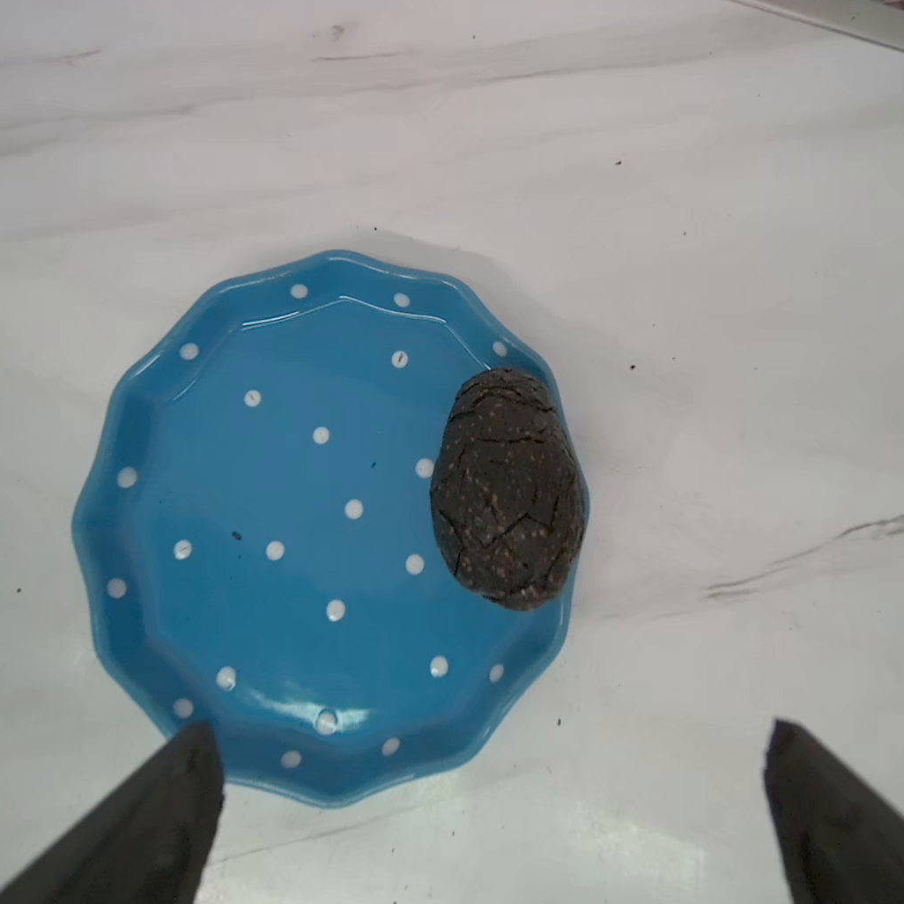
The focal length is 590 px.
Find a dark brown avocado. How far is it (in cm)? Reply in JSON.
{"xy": [507, 488], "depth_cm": 18.8}
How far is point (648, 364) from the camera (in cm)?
26.2
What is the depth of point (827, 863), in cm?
8.2
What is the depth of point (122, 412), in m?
0.229
